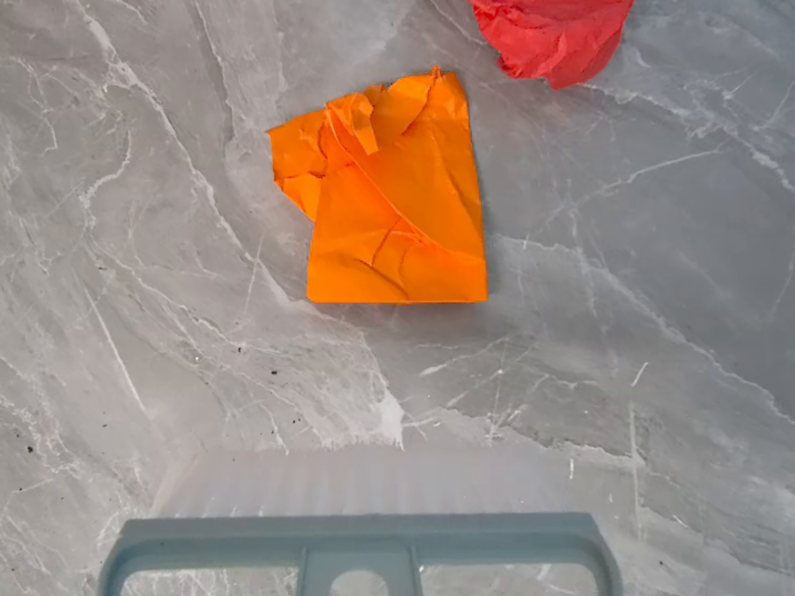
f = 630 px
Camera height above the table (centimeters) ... 26.7
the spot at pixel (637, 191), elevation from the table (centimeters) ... 0.0
